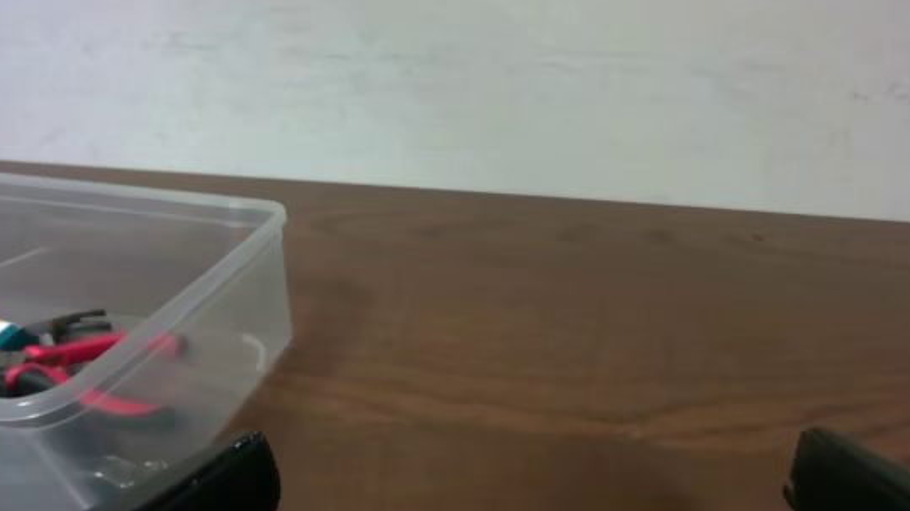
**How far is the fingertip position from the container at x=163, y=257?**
Approximately 36.5 cm.

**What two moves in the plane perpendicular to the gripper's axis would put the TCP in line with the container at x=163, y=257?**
24.2 cm left, then 7.1 cm down.

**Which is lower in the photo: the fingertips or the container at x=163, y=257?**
The fingertips.

